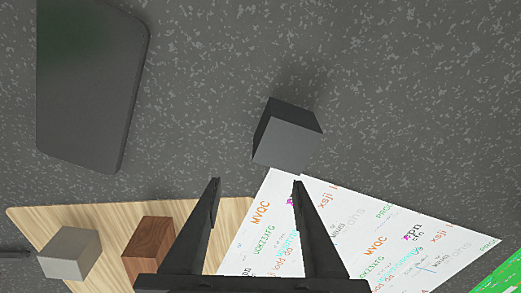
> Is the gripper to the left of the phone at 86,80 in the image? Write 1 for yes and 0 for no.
0
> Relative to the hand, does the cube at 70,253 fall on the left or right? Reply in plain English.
Easy: left.
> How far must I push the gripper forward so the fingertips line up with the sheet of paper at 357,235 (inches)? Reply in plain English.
Roughly 3.1 inches ahead of the tips.
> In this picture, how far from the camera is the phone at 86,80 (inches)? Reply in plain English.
Depth: 7.4 inches.
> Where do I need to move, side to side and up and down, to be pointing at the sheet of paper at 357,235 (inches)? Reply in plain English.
4.6 inches to the right and 5.5 inches down in the gripper frame.
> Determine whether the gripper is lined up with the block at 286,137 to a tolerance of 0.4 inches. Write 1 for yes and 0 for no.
0
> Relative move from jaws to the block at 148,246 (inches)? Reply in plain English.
Looks like 4.3 inches to the left, 4.3 inches down and 1.5 inches forward.
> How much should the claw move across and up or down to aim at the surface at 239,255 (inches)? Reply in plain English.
Move the gripper 1.0 inches to the left and 7.1 inches down.
